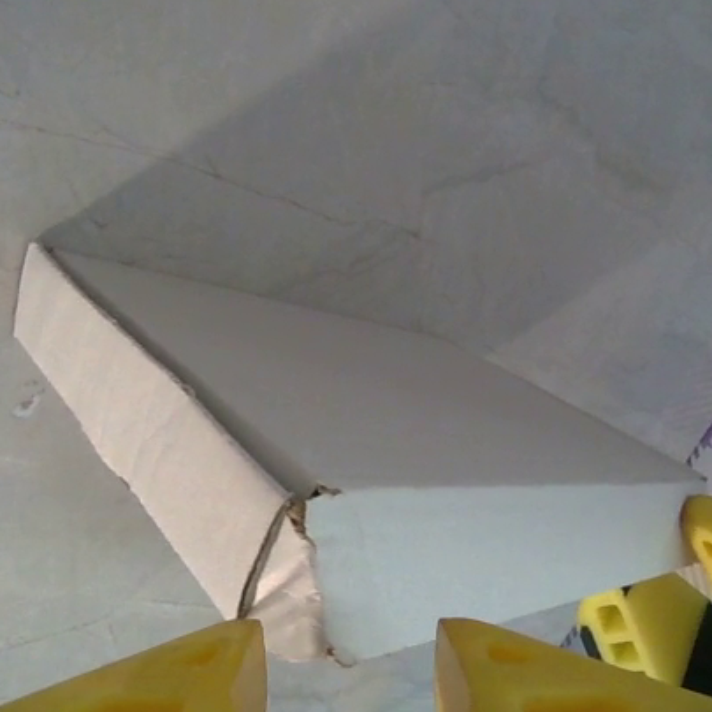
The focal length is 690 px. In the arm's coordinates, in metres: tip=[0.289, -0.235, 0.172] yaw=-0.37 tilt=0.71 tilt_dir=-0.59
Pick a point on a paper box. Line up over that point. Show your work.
Paper box: pixel (357, 480)
Spot straight below the gripper: (250, 554)
Offset right in the picture ~ 0.022 m
Offset up in the picture ~ 0.003 m
Picture right, in the arm's axes = (cos(yaw), sin(yaw)) = (cos(-0.37), sin(-0.37)) = (0.932, -0.362)
Picture up, in the arm's axes = (-sin(yaw), cos(yaw)) = (0.362, 0.932)
Move = offset right * picture right + offset up * picture up = 0.022 * (0.932, -0.362) + 0.003 * (0.362, 0.932) = (0.022, -0.005) m
Target = tip + move = (0.289, -0.235) + (0.022, -0.005) = (0.311, -0.240) m
Distance to move = sqrt(0.022**2 + (-0.005)**2) = 0.023 m
Already lined up (within 0.02 m)? 0.023 >= 0.02, so no
